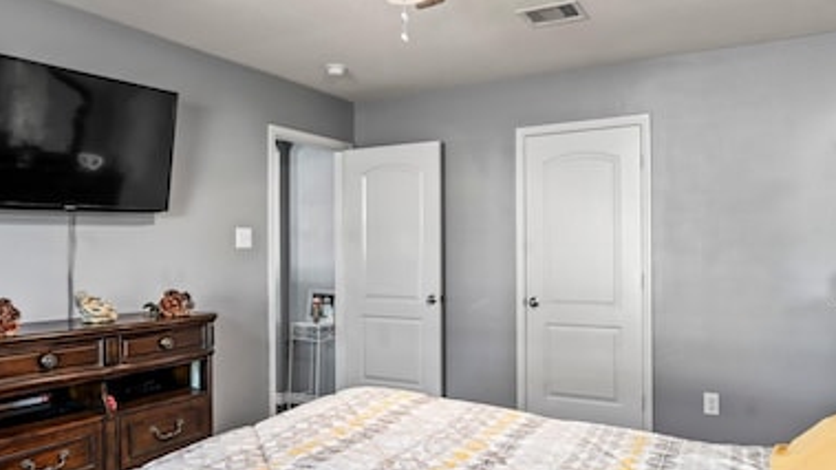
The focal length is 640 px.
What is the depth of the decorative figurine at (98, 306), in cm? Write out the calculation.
Endpoints: (75, 308), (115, 308)
Real size ~ 17.6 cm
Size in the image = 115 - 75 = 40 px
Depth = focal length * real size / size in the image = 640 * 17.6 / 40 = 281.6 cm
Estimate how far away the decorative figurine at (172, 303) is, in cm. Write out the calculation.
Endpoints: (144, 308), (193, 299)
Real size ~ 24.2 cm
Size in the image = sqrt((193 - 144)**2 + (308 - 299)**2) = 50 px
Depth = focal length * real size / size in the image = 640 * 24.2 / 50 = 309.8 cm
